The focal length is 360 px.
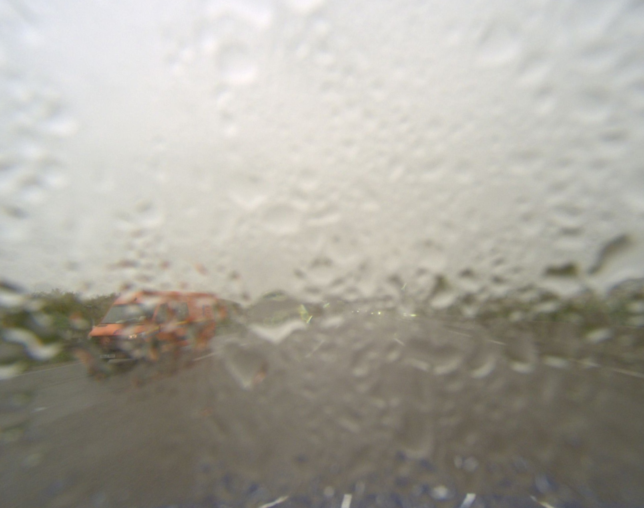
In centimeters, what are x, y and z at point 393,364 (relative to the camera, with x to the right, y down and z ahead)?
(210, 320, 1001)

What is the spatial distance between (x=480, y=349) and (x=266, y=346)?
30.8ft

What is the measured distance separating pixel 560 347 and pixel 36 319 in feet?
79.7

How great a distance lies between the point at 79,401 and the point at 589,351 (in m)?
12.8

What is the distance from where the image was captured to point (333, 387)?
717 centimetres

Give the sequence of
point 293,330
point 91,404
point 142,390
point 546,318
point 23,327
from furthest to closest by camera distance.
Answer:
point 293,330
point 23,327
point 546,318
point 142,390
point 91,404

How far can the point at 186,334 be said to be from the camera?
592 inches

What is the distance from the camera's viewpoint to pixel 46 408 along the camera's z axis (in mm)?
7004

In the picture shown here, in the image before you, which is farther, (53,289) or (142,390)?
(53,289)

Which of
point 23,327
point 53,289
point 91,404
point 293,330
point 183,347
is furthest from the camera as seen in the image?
point 53,289

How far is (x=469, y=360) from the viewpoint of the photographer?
10217mm

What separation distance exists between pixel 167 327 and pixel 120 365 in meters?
1.95

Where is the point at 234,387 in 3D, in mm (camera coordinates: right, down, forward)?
(-1965, 3033, 8031)

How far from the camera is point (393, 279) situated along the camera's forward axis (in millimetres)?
3203

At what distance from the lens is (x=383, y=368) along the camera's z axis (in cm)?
953

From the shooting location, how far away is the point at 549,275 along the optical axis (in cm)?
259

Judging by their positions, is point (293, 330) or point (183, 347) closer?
point (183, 347)

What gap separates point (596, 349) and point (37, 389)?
577 inches

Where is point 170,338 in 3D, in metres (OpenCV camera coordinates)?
(-5.61, 3.21, 13.72)

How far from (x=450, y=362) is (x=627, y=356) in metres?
4.27

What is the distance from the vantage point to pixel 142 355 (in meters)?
12.0

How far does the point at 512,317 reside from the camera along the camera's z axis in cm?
1551

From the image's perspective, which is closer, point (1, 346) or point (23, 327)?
point (1, 346)
